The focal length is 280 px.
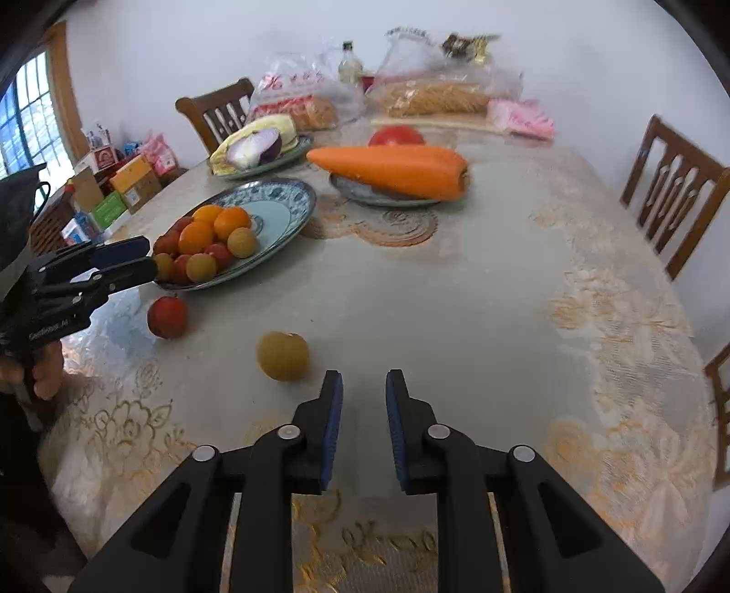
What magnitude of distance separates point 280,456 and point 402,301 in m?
0.12

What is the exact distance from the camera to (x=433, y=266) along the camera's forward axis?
0.626 feet

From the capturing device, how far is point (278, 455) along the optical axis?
66 mm

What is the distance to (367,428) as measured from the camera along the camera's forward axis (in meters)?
0.12

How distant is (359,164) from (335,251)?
3.33 inches

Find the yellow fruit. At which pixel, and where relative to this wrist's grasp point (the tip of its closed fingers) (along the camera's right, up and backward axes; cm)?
(282,356), offset (-4.2, 1.2, -0.3)

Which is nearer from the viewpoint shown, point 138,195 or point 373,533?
point 373,533

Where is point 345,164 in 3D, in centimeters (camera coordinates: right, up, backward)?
(-1.9, 13.2, -23.7)

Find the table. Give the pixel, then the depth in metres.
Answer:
(456, 297), 0.171 metres

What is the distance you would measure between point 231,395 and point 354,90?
2.103 feet

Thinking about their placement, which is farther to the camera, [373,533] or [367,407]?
[367,407]

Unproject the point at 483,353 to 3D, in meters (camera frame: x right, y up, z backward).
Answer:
(0.064, -0.025, -0.143)

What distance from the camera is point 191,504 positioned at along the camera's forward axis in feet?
0.15

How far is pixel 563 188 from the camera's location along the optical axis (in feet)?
0.89

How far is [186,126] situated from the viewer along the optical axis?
3.780 feet

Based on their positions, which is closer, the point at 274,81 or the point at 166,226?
the point at 166,226

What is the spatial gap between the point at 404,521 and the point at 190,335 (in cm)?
17.6

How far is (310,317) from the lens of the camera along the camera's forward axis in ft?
0.56

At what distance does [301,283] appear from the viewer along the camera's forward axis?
0.19 metres
